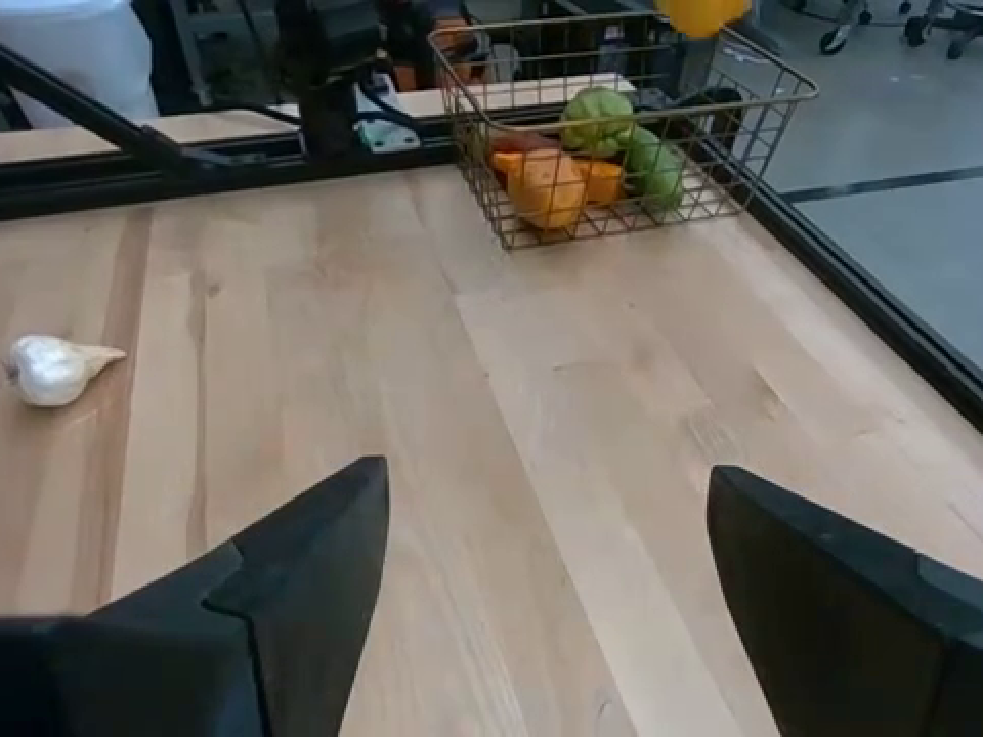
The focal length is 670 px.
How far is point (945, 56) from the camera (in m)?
3.37
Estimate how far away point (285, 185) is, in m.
0.64
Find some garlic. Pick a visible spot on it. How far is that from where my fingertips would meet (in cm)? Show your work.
Where the fingertips would meet: pixel (560, 485), depth ≈ 10.9 cm
Garlic: pixel (50, 365), depth ≈ 41.0 cm
Ahead = object depth - fingertip depth = 41.0 - 10.9 = 30.1 cm
Right of the fingertips ≈ -28.7 cm
Down from the fingertips ≈ -2.2 cm
Distance = √(ahead² + right² + down²) = √(30.1² + (-28.7)² + (-2.2)²) = 41.6 cm
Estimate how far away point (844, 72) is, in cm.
320.7
